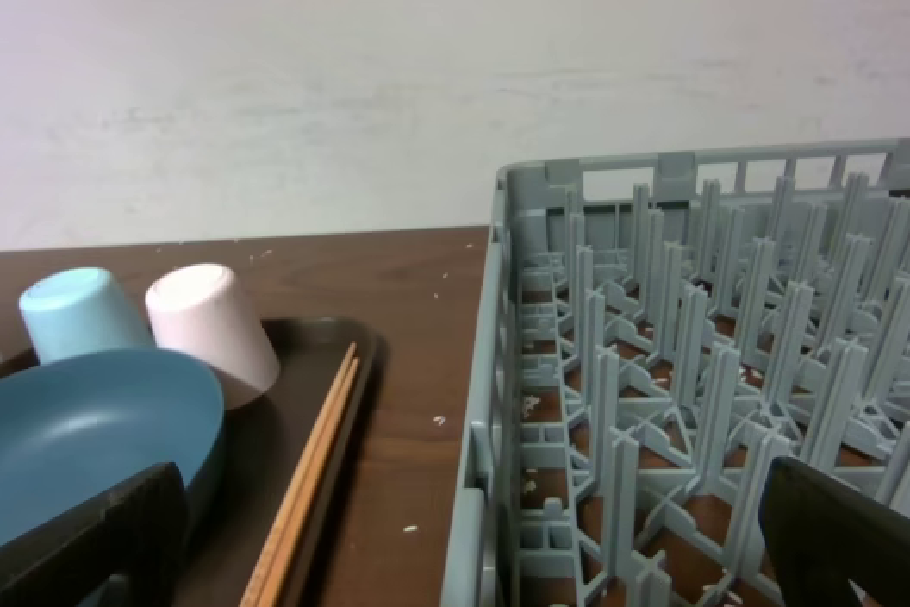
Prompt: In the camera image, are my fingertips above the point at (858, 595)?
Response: Yes.

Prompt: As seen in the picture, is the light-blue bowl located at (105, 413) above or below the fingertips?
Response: The light-blue bowl located at (105, 413) appears above the fingertips in the picture.

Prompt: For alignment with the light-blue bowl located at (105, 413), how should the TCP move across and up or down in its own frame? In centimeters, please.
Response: It's 24.3 centimeters left and 14.3 centimeters down.

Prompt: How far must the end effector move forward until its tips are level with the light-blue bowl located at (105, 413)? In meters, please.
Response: 0.226 meters forward.

